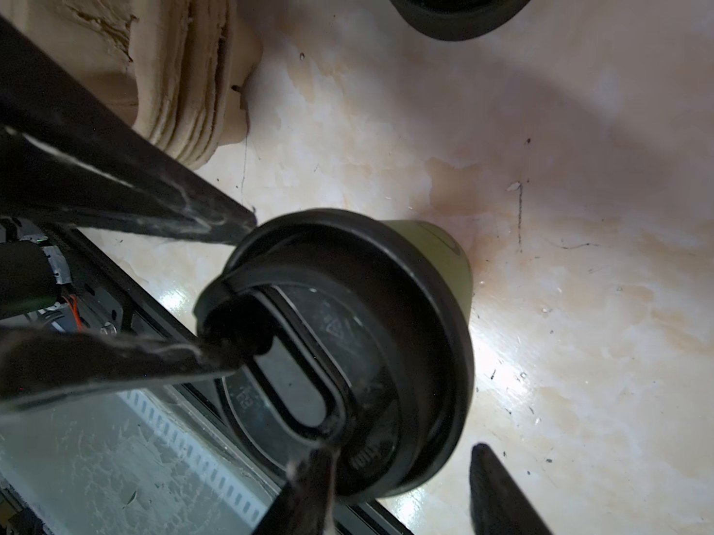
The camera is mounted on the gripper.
Q: To slide the tan pulp cup carrier @ (187,75) to the nearest side edge of the photo, which way should it move, right or left?
A: Left.
Q: If the tan pulp cup carrier @ (187,75) and the black sip lid @ (348,353) got mixed up and traded places, where would the black sip lid @ (348,353) sit relative to the tan pulp cup carrier @ (187,75) afterward, left or right?
A: Left.
